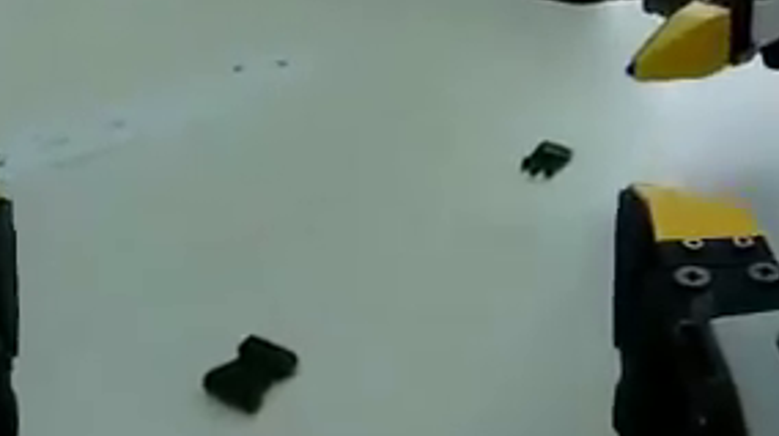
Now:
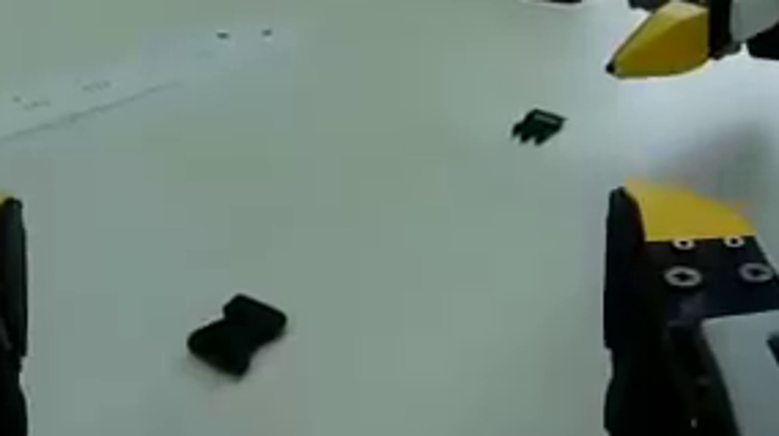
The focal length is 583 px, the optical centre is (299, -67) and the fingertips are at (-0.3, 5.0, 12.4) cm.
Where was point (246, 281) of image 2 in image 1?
[257, 319]
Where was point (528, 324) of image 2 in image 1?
[530, 358]
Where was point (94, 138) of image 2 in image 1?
[109, 173]
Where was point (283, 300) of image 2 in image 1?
[293, 339]
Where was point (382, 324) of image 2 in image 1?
[388, 360]
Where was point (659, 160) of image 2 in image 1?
[671, 175]
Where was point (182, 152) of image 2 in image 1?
[196, 189]
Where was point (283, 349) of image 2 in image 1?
[294, 386]
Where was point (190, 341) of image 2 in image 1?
[205, 379]
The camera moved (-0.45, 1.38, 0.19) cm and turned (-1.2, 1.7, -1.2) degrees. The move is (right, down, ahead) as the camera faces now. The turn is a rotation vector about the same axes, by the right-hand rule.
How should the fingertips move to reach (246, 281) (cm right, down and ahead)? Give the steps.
Same point in image 1: (257, 319)
Lens distortion: too large to triangulate
Depth by eye ≈ 18.1 cm
Right of the camera ≈ -1.9 cm
Down from the camera ≈ 12.4 cm
From the fingertips = (right, down, depth) − fingertips = (-1.9, 12.4, 18.1) − (-0.3, 5.0, 12.4) = (-1.6, 7.4, 5.7) cm
Between the fingers? no
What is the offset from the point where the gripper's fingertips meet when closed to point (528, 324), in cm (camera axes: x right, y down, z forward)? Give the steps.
Same point in image 1: (530, 358)
Lens distortion: too large to triangulate
Depth by eye ≈ 15.0 cm
Right of the camera ≈ 7.6 cm
Down from the camera ≈ 13.0 cm
From the fingertips = (right, down, depth) − fingertips = (7.6, 13.0, 15.0) − (-0.3, 5.0, 12.4) = (7.9, 8.0, 2.6) cm
Between the fingers? no
